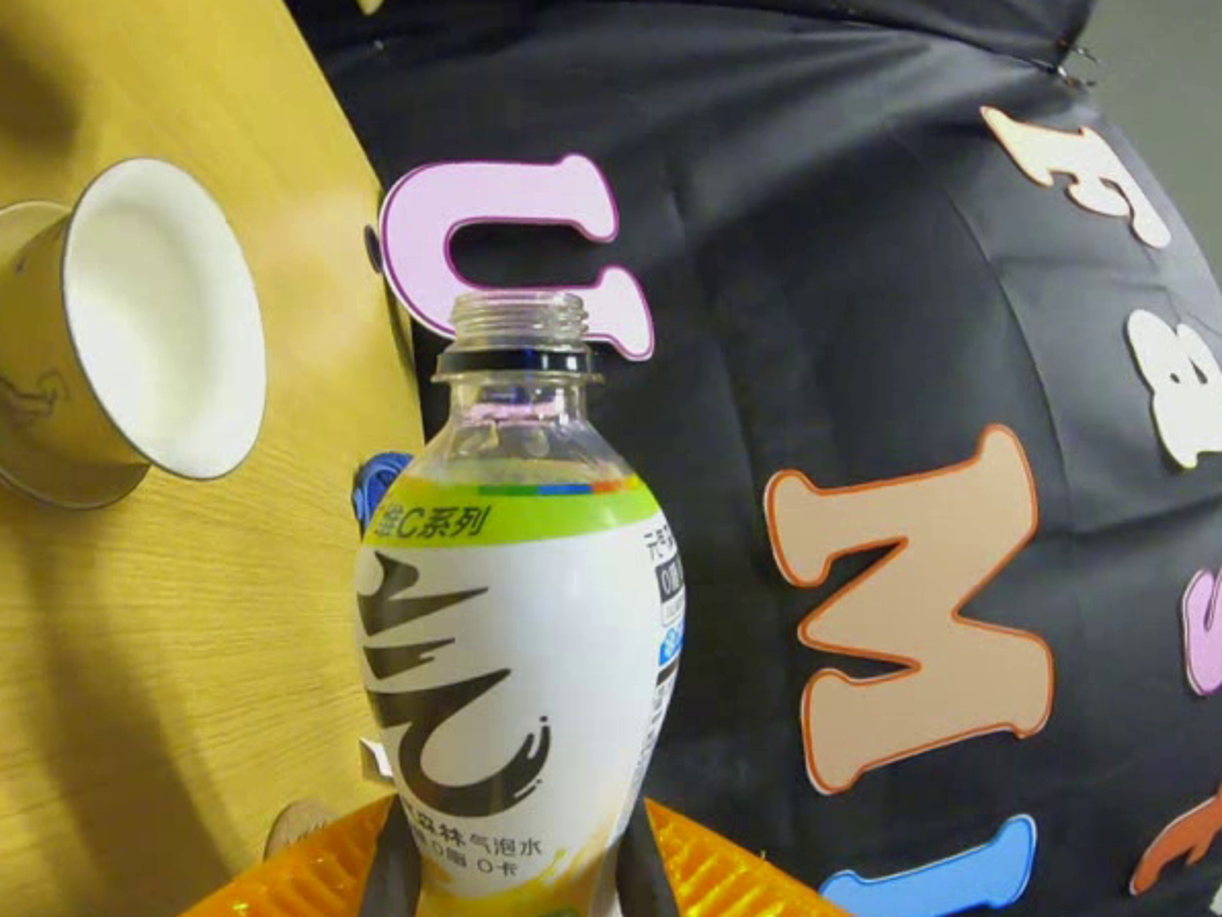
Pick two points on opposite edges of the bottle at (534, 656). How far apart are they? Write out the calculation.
True size ≈ 5.5 cm
Edges: (363, 669), (678, 646)
Size in pixels = sqrt((678 - 363)^2 + (669 - 646)^2) = 316 px
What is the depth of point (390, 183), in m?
0.745
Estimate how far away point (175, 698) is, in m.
0.222
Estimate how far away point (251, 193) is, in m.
0.348
